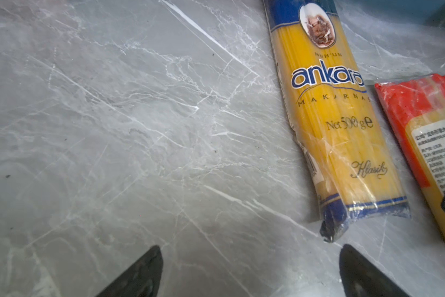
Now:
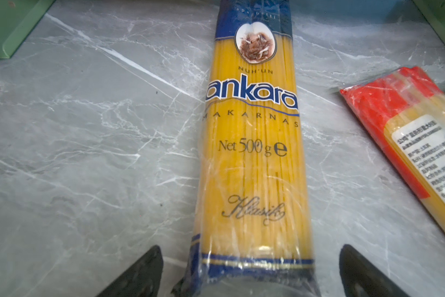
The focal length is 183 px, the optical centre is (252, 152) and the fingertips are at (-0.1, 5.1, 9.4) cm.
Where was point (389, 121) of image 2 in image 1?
[412, 119]
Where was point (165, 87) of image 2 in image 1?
[220, 51]
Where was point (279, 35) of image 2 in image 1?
[331, 15]
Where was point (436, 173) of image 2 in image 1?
[440, 169]
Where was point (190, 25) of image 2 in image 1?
out of view
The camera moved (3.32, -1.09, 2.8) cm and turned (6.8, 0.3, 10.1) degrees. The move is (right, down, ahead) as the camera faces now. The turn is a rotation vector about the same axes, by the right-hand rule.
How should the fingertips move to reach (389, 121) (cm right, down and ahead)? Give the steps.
In image 1: (412, 119)
Lens distortion: small, but non-square pixels can throw off triangulation
Depth by eye ≈ 14.5 cm
Right of the camera ≈ 10.9 cm
Down from the camera ≈ -2.3 cm
Offset = (right, down, depth) - fingertips = (10.9, -2.3, 14.5) - (-0.1, 5.1, 9.4) = (11.0, -7.4, 5.1) cm
Between the fingers? no
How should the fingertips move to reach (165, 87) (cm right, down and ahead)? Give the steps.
In image 1: (220, 51)
Lens distortion: small
With the camera's turn undone = (220, 51) rotated by (-6.8, -0.3, -10.1) degrees = (206, 84)
Shift in x = 206 - 165 = 41 px
Pixels from centre = 206 - 252 = -46 px
Depth = (focal length * move right - pixels from centre * move ahead) / shift = (183 * 3.32 - (-46) * 2.8) / 41 = (607.56 - (-128.8)) / 41 = 736.36 / 41 = 18.0 cm
Right of the camera ≈ -8.6 cm
Down from the camera ≈ -6.0 cm
Offset = (right, down, depth) - fingertips = (-8.6, -6.0, 18.0) - (-0.1, 5.1, 9.4) = (-8.5, -11.1, 8.6) cm
Between the fingers? no
